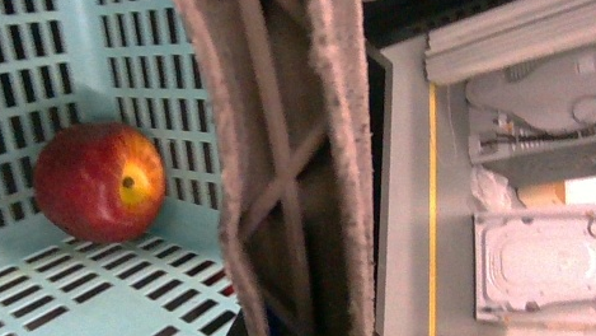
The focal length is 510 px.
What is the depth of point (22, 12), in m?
0.300
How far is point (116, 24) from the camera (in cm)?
30.9
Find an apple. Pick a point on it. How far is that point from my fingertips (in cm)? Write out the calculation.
Where the fingertips would meet: at (292, 308), depth: about 10.2 cm
Apple: at (99, 178), depth: about 28.8 cm
Ahead = object depth - fingertip depth = 28.8 - 10.2 = 18.6 cm
Right of the fingertips: about -9.3 cm
Down from the fingertips: about -3.4 cm
Total distance = sqrt(ahead^2 + right^2 + down^2) = sqrt(18.6^2 + (-9.3)^2 + (-3.4)^2) = 21.1 cm
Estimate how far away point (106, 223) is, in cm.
29.6
